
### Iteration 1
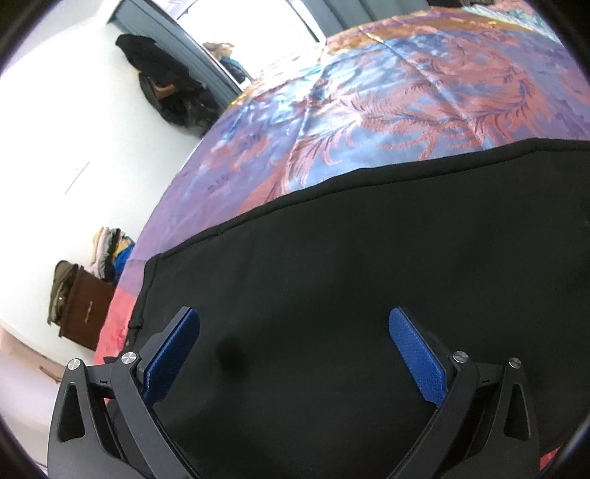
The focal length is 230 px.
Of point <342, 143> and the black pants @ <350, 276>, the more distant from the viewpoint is point <342, 143>.

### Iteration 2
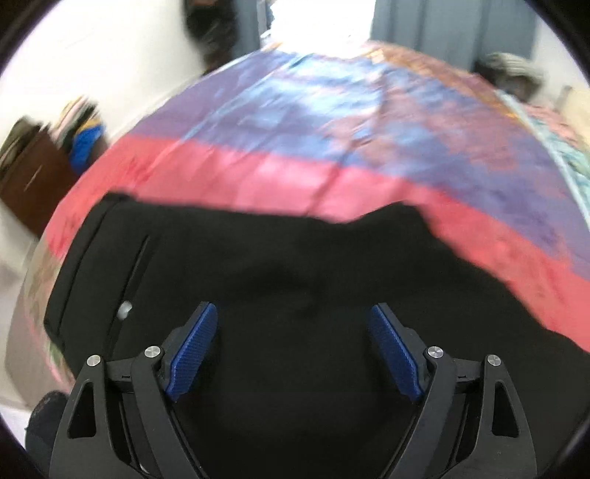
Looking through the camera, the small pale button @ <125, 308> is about 128 millimetres away.
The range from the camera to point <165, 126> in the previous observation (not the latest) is 1924 millimetres.
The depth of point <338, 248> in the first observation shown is 137 millimetres.
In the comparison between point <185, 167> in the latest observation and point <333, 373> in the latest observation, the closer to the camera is point <333, 373> in the latest observation.
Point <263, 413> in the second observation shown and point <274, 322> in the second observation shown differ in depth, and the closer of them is point <263, 413> in the second observation shown.
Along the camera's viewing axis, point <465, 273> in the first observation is 92 millimetres out.
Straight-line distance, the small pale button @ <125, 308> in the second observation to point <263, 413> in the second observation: 119 millimetres.
